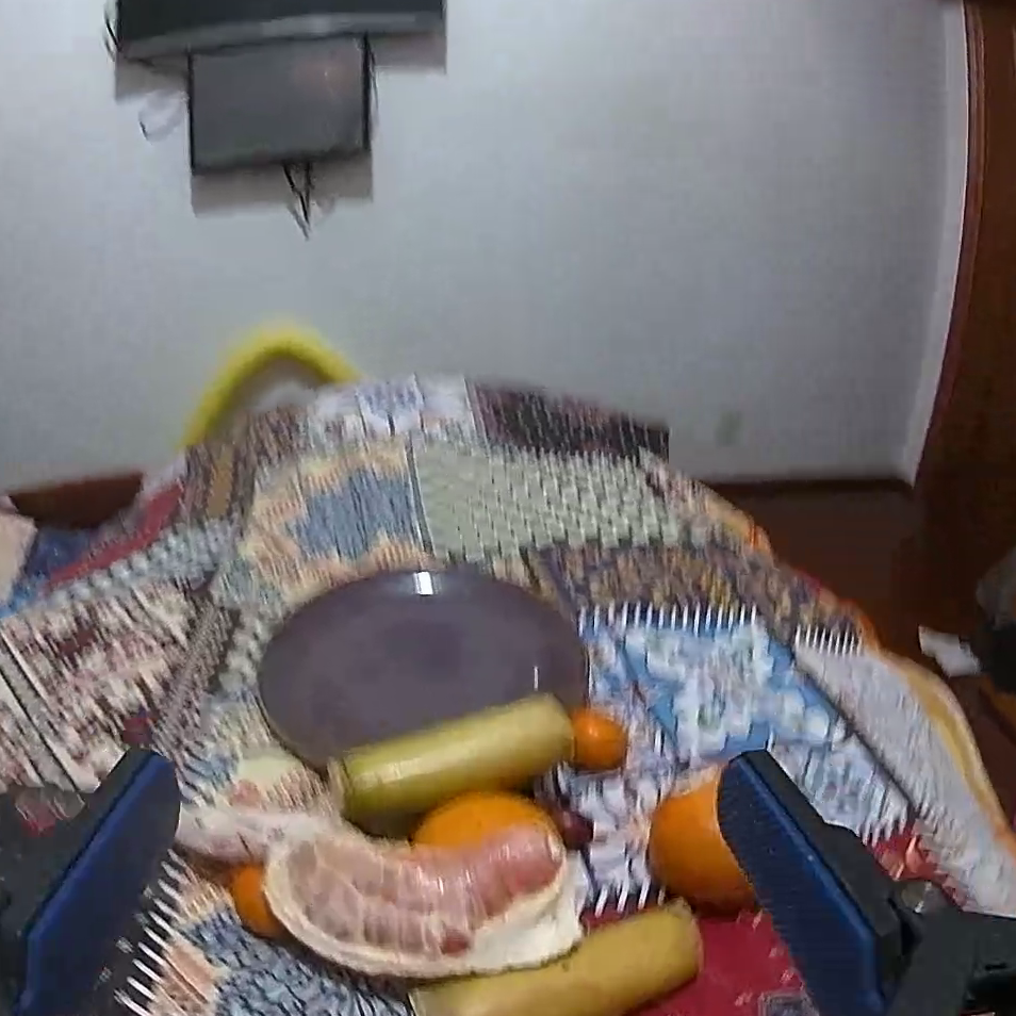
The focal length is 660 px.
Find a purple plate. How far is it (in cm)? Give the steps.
Pixel: (391, 654)
Endpoints: (258, 691), (567, 620)
Apparent size = sqrt((567 - 258)^2 + (691 - 620)^2) = 317 px
Real size ≈ 19.4 cm
Depth = focal length * real size / apparent size = 660 * 19.4 / 317 = 40.4 cm
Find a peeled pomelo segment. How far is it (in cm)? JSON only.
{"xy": [491, 904], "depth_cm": 20.8}
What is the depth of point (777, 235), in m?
1.486
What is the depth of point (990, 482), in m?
1.517
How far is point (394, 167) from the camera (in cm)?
128.0
